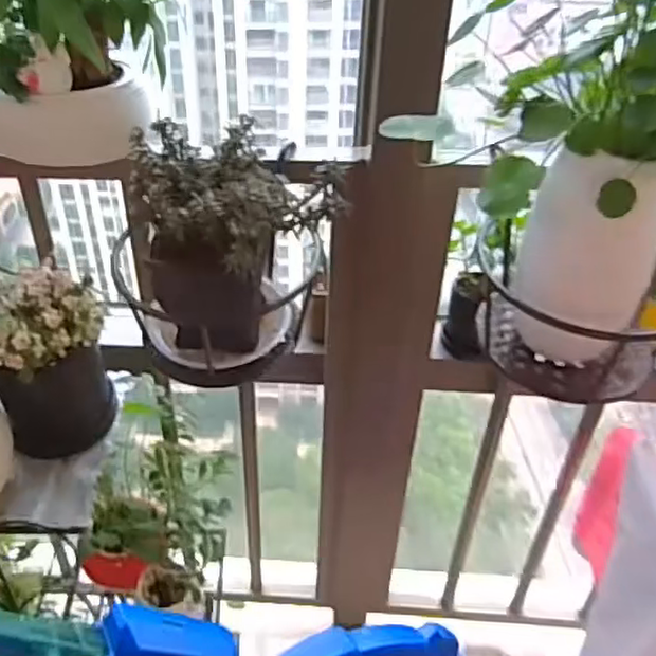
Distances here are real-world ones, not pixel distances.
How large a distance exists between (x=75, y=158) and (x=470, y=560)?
1.084 meters

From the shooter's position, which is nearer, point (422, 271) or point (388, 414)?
point (422, 271)

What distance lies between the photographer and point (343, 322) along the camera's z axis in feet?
3.030

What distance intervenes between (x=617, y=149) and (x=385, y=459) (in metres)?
0.672

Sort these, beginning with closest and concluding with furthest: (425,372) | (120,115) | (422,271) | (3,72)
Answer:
(3,72)
(120,115)
(422,271)
(425,372)

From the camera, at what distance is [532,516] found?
1370 mm

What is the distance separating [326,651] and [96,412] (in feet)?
2.063

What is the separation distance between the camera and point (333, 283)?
34.94 inches

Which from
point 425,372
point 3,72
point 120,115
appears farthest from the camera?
point 425,372

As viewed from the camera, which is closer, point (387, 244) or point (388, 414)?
point (387, 244)

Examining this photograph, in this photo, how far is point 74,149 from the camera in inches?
30.56

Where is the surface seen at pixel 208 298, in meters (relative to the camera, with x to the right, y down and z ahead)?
(-0.118, -0.030, 0.659)

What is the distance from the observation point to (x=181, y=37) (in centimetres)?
70.0

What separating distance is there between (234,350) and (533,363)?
0.319 metres

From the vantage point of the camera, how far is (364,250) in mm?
851

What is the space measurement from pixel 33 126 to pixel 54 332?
0.801ft

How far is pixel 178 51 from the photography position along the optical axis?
27.81 inches

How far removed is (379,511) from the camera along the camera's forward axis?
1.218m

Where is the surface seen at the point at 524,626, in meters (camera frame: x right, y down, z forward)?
(0.360, 0.555, 1.402)

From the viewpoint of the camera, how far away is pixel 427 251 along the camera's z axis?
853 millimetres

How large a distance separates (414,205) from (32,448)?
528 mm

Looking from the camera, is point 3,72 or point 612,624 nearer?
point 3,72

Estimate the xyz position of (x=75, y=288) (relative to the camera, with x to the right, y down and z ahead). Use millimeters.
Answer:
(-274, -44, 716)
